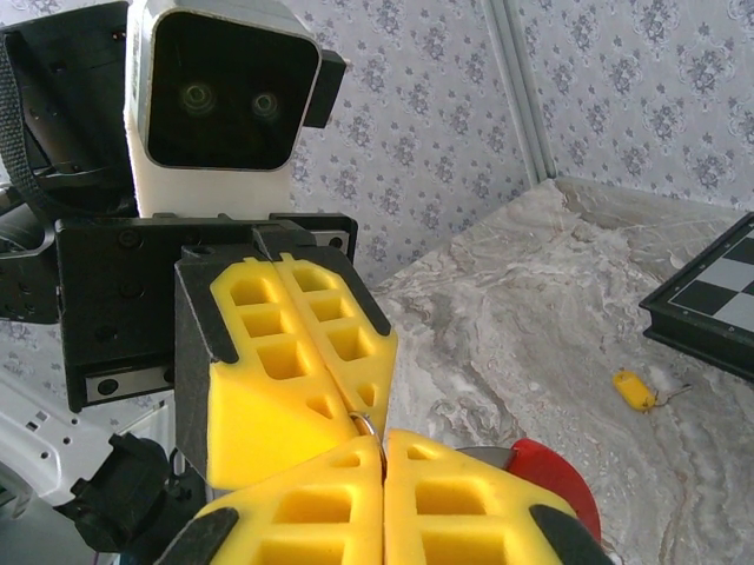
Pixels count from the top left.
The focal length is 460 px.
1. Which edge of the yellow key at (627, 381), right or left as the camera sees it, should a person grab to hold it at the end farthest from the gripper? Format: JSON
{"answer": "right"}
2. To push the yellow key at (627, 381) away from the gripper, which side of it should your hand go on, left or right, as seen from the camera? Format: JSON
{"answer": "left"}
